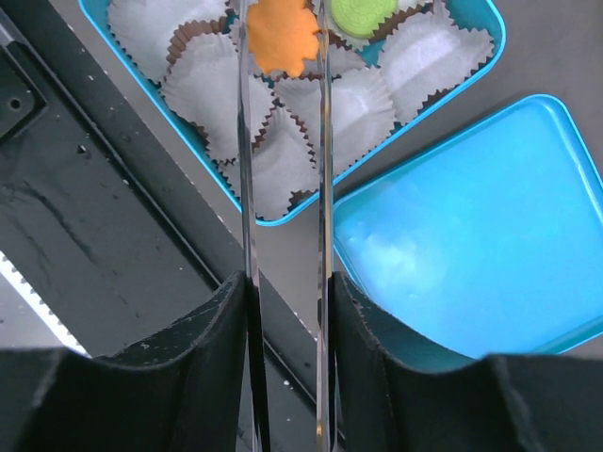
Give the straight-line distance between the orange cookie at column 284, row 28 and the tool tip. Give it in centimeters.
13.3 cm
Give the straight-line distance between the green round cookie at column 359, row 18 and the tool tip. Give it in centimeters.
18.1 cm
